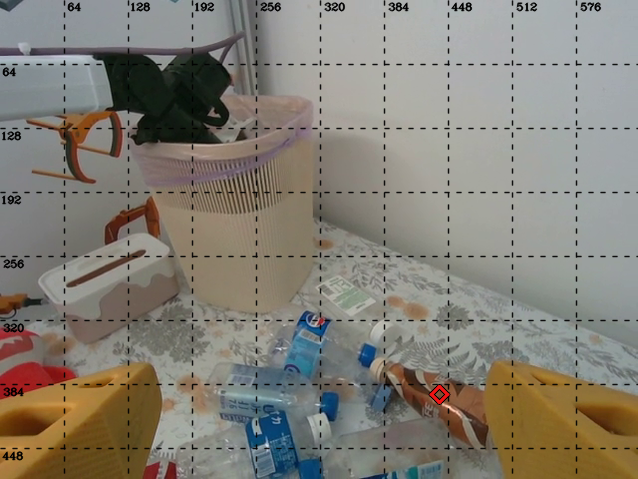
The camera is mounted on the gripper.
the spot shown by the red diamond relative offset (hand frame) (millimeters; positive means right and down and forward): [135, 284, 252]
